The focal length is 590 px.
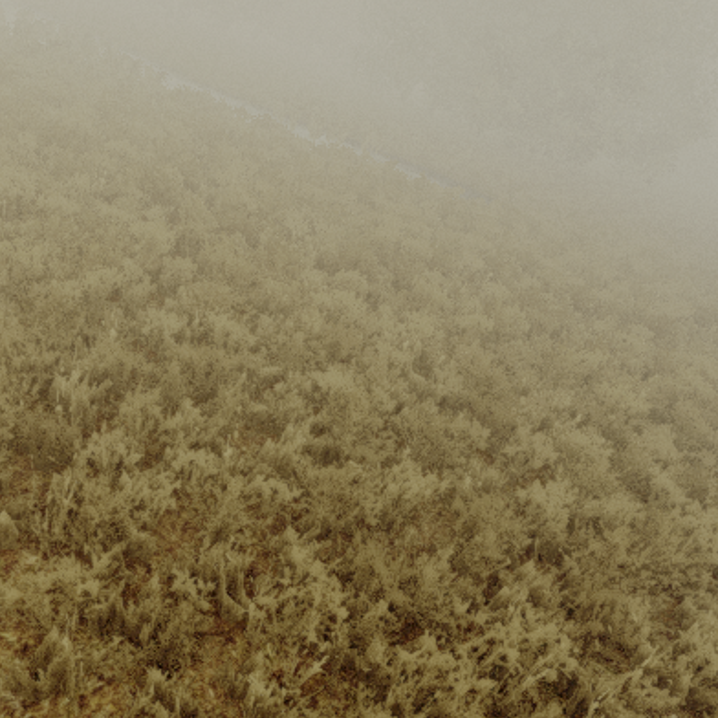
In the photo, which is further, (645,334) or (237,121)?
(237,121)

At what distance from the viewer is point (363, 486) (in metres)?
5.14

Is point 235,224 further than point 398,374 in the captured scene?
Yes

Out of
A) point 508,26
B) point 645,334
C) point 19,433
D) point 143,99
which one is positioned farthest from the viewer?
point 508,26

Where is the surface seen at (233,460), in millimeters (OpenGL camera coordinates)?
(-1052, -845, -4741)

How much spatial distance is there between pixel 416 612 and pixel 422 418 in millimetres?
2092

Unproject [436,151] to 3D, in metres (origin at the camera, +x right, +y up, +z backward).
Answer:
(3.26, 9.05, -26.46)

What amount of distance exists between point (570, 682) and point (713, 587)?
2.31 metres

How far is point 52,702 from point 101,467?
68.0 inches

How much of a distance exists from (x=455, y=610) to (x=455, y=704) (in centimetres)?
72

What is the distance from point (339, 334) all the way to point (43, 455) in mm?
3497

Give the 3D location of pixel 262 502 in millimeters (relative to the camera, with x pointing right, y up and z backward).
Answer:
(-798, -1177, -4685)

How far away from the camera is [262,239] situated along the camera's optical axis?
950 cm

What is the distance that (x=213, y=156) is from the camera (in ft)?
42.7

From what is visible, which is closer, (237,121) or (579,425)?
(579,425)

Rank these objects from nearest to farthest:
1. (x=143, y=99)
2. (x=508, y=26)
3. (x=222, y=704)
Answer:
1. (x=222, y=704)
2. (x=143, y=99)
3. (x=508, y=26)

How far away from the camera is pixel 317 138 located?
2153cm

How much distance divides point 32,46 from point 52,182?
11.0 meters

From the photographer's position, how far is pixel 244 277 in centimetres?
737

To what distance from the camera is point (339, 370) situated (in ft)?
21.4

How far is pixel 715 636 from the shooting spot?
484 cm

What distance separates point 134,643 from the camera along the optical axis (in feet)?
11.2
